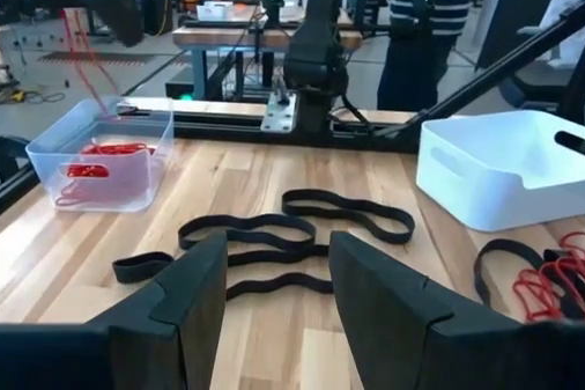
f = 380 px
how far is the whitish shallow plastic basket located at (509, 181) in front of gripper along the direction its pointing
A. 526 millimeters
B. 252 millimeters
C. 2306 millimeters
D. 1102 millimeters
B
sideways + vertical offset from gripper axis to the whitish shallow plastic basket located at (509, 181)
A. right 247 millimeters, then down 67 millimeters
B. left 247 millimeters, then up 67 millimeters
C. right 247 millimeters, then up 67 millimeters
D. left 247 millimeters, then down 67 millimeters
A
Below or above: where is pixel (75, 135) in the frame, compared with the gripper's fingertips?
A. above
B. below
A
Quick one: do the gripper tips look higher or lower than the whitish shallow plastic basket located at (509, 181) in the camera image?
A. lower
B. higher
A
